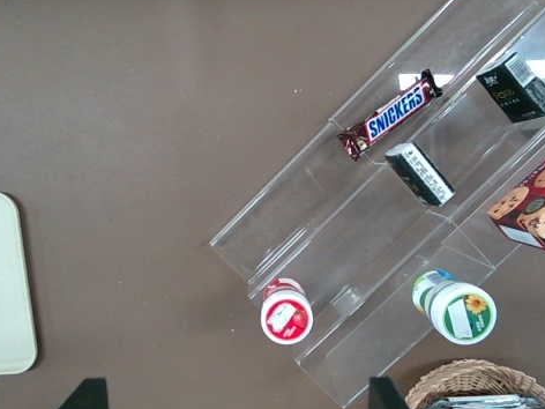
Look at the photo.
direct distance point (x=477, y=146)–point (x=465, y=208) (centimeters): 11.3
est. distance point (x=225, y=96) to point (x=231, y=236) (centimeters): 18.7
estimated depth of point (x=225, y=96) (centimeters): 61.4
